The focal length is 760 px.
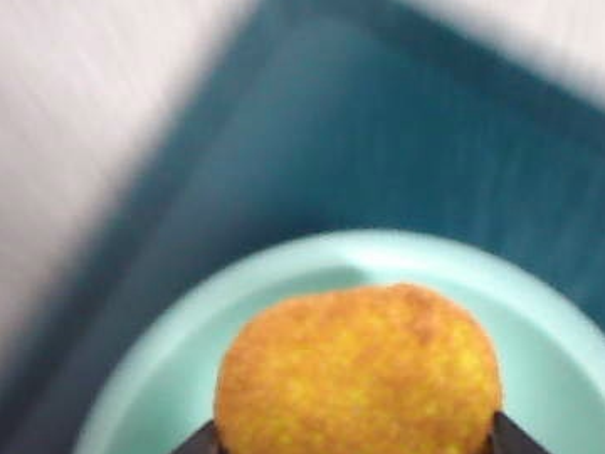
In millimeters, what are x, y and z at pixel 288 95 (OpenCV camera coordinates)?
(-4, -42, 244)

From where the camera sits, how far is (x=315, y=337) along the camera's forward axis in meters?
0.115

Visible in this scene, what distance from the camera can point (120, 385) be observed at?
158mm

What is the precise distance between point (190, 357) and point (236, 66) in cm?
11.2

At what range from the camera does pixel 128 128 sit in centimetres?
24.4

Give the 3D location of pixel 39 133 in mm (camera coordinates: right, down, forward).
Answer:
(-80, -28, 243)

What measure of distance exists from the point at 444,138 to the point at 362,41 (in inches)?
1.68

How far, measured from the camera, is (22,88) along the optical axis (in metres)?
0.248

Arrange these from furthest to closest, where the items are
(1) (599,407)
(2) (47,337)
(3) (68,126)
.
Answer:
(3) (68,126), (2) (47,337), (1) (599,407)

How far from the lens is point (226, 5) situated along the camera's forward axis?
0.258 m

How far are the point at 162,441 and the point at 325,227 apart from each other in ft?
0.281

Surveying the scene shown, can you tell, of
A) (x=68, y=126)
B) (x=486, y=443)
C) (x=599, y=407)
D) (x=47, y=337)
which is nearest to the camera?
(x=486, y=443)

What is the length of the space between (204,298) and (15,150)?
0.109 meters

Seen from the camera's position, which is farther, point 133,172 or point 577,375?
point 133,172

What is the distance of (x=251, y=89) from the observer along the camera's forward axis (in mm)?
244

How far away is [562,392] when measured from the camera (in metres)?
0.167

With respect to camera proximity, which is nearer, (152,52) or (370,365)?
(370,365)

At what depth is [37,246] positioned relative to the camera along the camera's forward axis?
0.759 feet

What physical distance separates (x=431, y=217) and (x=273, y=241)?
4.8 cm

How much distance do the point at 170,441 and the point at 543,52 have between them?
0.171 metres

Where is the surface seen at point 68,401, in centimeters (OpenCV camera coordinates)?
(-6.4, 4.8, 21.4)

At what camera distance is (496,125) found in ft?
0.787

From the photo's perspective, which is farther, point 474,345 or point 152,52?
point 152,52
